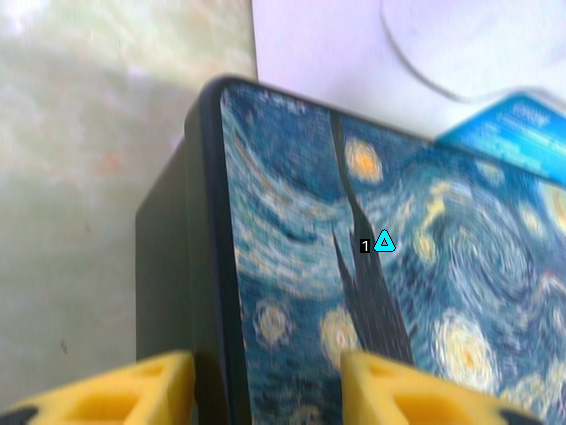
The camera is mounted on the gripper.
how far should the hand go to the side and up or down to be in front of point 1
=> It needs 3.8 cm to the right and 1.1 cm up.
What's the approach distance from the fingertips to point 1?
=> About 3.6 cm, forward only.
